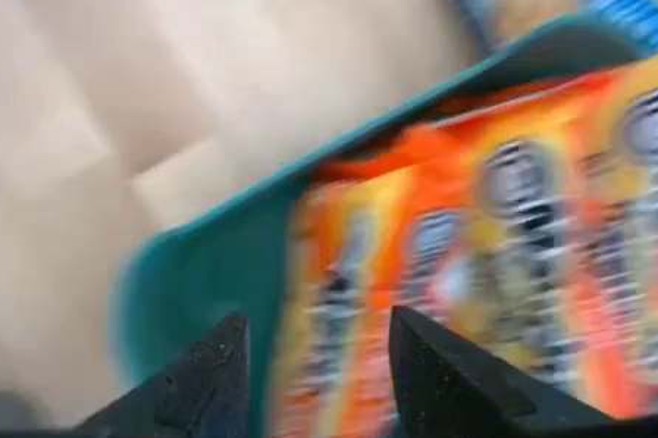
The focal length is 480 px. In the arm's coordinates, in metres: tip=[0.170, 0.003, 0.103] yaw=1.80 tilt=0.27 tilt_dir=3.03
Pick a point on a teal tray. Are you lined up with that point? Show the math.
Teal tray: pixel (200, 284)
Spot straight below the gripper: (270, 263)
Error right in the image ≈ -0.033 m
Error up in the image ≈ -0.010 m
Image right, in the arm's axes = (cos(yaw), sin(yaw)) = (cos(1.80), sin(1.80)) = (-0.227, 0.974)
Image up, in the arm's axes = (-sin(yaw), cos(yaw)) = (-0.974, -0.227)
Move = error right · image right + error up · image up = -0.033 · (-0.227, 0.974) + (-0.010) · (-0.974, -0.227) = (0.017, -0.030) m
Target = tip + move = (0.170, 0.003) + (0.017, -0.030) = (0.187, -0.027) m
Length of the move = √(0.017² + (-0.030)²) = 0.034 m
Lined up (within 0.02 m)? 0.034 ≥ 0.02, so no
